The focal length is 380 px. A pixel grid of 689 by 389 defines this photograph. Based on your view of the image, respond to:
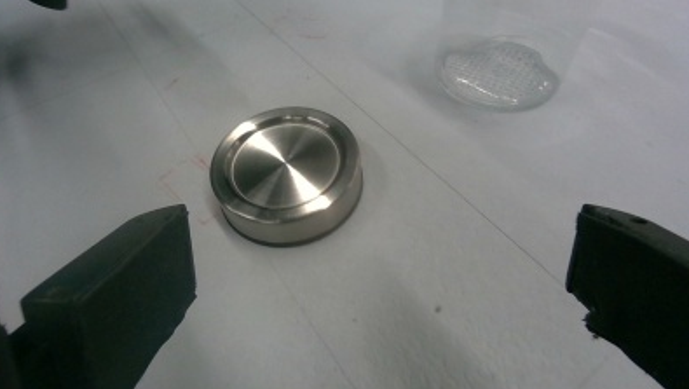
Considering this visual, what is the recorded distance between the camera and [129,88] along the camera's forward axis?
0.251 metres

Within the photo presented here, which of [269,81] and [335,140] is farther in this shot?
[269,81]

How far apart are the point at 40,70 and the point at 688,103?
1.361ft

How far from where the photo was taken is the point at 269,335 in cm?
15.3

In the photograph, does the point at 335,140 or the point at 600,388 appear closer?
the point at 600,388

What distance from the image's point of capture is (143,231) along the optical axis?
0.243 ft

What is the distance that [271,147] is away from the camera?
187 mm

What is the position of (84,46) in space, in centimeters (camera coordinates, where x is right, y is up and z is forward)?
(-19.6, 11.2, 28.3)

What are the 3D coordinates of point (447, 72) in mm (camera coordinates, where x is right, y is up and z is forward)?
(65, 77, 240)

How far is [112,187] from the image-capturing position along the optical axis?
202 mm

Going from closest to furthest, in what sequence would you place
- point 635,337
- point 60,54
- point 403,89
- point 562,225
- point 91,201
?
point 635,337 → point 562,225 → point 91,201 → point 403,89 → point 60,54

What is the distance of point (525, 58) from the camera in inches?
9.60

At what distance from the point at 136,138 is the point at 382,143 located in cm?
14.4

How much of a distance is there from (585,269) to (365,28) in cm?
23.9

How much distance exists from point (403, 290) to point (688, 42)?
0.255m

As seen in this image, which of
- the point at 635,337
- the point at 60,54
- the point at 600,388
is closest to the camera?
the point at 635,337

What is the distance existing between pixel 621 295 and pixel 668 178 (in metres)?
0.153

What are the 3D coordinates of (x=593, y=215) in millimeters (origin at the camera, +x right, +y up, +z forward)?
(54, -5, 81)

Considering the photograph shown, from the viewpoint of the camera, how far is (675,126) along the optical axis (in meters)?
0.203

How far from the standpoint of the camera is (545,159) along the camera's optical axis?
19.5cm

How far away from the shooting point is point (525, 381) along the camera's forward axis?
13.7 centimetres

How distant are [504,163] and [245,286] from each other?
0.142 m
